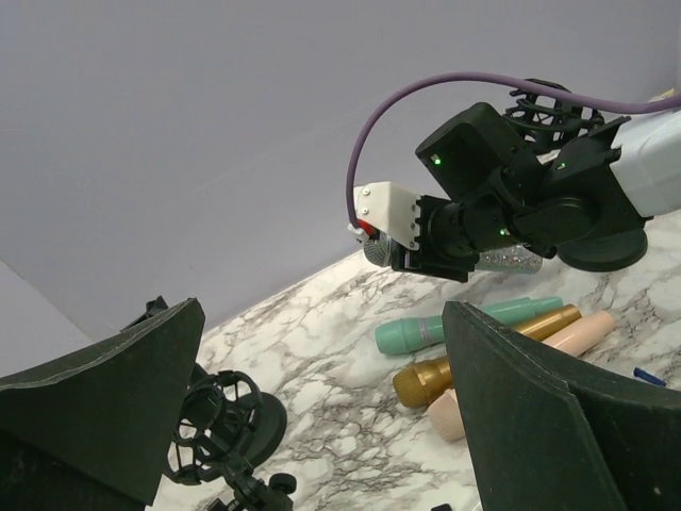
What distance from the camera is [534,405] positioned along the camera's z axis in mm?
82

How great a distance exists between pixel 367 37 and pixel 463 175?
1.252 ft

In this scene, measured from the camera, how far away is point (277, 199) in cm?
69.9

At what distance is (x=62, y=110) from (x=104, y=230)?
179 mm

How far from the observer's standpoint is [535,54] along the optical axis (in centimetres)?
70.4

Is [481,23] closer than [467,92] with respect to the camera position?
Yes

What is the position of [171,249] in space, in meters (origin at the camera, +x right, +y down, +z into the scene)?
(-0.284, -0.018, 0.689)

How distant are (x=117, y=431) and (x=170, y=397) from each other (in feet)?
0.09

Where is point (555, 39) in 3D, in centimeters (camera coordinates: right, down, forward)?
(36.1, -37.5, 70.0)

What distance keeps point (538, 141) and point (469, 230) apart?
185 mm

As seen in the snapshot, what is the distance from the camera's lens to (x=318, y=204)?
72.7 centimetres

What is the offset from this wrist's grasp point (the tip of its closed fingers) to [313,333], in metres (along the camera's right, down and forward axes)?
(-0.041, 0.096, 0.510)

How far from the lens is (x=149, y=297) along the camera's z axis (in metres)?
0.72

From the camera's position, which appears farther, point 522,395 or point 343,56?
point 343,56

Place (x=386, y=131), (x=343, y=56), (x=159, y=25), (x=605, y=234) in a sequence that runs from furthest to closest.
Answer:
(x=386, y=131)
(x=343, y=56)
(x=159, y=25)
(x=605, y=234)

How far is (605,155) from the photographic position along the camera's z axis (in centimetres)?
27.3

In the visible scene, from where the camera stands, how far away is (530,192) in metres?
0.32

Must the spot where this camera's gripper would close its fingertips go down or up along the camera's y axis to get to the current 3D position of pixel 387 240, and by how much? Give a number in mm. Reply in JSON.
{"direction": "up", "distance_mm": 40}

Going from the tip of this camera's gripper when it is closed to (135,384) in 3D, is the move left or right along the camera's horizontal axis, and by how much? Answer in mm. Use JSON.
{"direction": "left", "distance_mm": 43}

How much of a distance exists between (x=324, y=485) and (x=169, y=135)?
0.51m

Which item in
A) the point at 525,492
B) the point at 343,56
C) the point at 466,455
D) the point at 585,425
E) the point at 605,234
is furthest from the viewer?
the point at 343,56

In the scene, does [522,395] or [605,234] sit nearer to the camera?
[522,395]

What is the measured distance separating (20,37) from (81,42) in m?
0.06

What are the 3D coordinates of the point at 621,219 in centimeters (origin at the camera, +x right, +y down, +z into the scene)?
(19.4, -2.8, 28.7)

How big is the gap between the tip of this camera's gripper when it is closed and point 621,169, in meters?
0.23

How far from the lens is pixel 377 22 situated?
23.96 inches

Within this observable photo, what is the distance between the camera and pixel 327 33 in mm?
597
